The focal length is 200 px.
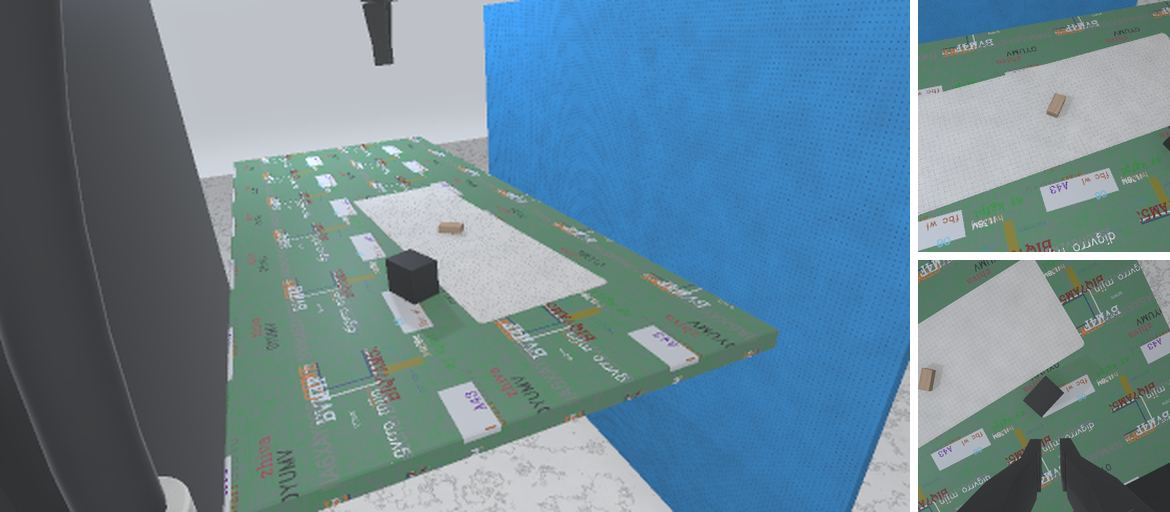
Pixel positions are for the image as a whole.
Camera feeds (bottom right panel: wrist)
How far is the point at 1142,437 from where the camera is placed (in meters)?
0.441

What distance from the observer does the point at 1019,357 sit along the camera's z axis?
0.431 m

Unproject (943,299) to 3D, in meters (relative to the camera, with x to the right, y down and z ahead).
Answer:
(-0.207, -0.178, 0.425)

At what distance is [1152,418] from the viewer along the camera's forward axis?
43.9 cm

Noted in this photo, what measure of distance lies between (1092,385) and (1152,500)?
1.143 ft

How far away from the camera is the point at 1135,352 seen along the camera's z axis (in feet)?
1.417

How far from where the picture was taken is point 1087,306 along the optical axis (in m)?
0.427

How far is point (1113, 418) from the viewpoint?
0.439 meters

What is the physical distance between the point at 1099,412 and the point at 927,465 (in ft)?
1.265

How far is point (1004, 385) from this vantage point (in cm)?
43.3

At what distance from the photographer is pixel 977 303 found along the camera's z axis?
16.72 inches

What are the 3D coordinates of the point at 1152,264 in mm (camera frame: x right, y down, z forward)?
(670, -750, 1249)

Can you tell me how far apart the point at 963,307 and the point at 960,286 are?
0.044 metres

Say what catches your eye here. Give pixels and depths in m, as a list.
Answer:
- block [1043,396]: 0.381 m

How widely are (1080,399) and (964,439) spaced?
261 mm
